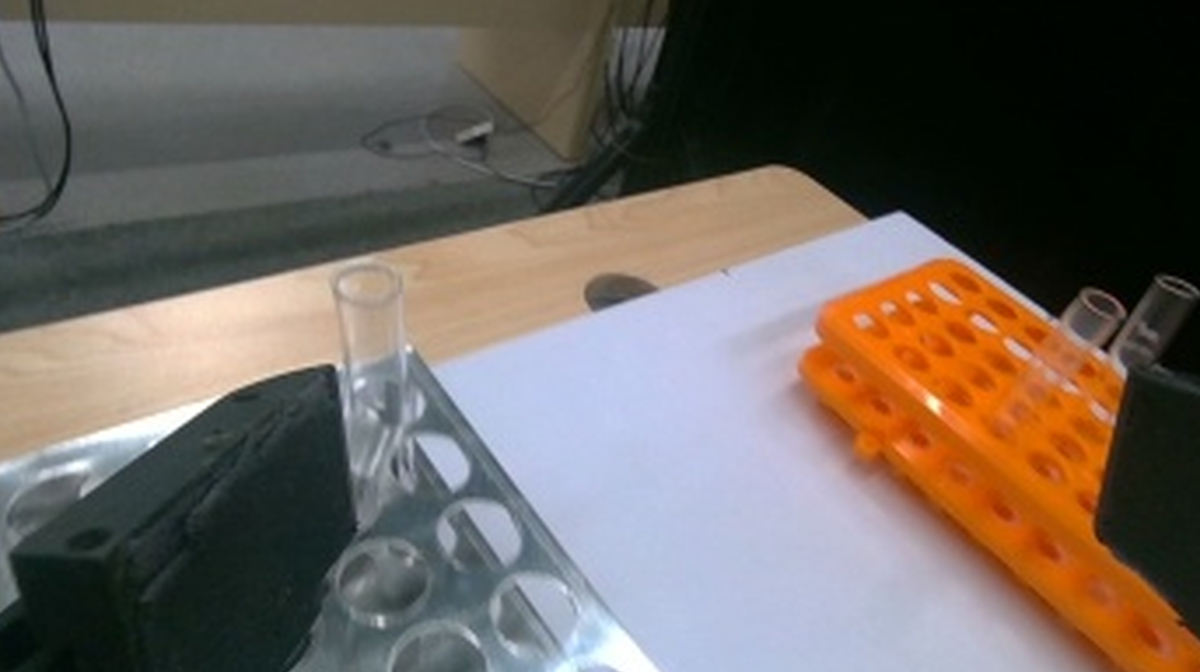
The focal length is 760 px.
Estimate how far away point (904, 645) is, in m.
0.274
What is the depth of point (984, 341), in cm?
34.9
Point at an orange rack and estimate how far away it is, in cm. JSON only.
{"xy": [991, 432], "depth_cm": 30.0}
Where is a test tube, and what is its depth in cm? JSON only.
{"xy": [1170, 299], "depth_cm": 28.3}
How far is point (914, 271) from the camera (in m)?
0.384
